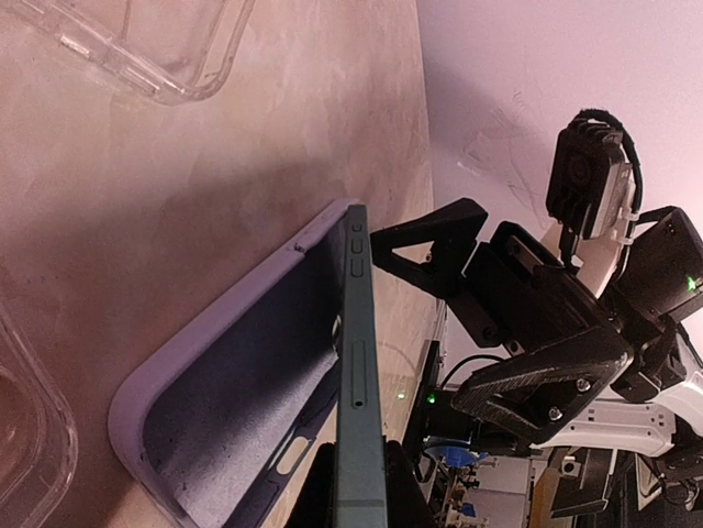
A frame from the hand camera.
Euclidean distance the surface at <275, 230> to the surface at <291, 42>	7.2 cm
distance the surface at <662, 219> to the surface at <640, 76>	27.3 cm
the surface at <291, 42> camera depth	12.9 cm
